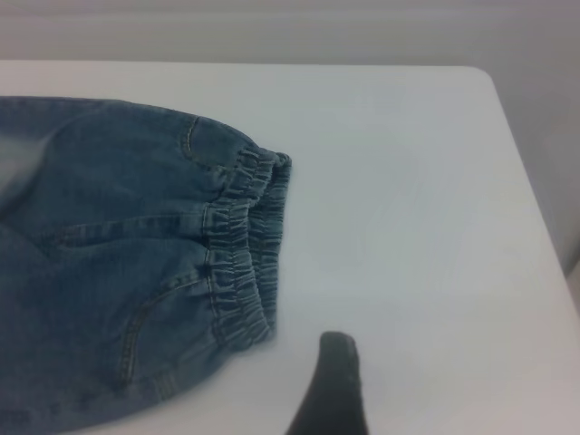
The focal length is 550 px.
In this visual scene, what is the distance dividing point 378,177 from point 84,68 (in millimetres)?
414

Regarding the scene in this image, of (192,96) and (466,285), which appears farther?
(192,96)

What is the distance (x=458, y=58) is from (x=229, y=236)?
1.590ft

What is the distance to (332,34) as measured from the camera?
796 millimetres

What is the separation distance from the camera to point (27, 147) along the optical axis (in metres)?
0.591

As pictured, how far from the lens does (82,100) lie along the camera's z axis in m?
0.661

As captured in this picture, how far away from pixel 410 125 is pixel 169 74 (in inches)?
12.44

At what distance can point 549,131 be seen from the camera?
0.852 meters

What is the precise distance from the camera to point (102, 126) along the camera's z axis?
0.627 meters

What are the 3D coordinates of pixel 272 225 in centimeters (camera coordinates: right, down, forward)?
(-1.3, 0.3, 54.7)

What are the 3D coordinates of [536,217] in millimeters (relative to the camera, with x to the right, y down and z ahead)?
(255, -5, 566)

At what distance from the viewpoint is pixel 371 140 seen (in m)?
0.643

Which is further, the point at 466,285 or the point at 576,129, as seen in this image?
the point at 576,129

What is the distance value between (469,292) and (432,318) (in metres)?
0.048

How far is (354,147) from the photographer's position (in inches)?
24.96

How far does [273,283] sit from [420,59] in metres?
0.478

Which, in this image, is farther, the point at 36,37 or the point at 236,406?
the point at 36,37

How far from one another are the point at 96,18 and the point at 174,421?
0.595 metres

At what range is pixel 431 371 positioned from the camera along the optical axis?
45.3 centimetres

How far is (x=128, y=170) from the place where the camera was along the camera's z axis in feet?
1.903

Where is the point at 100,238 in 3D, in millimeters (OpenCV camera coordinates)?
(-174, 15, 519)
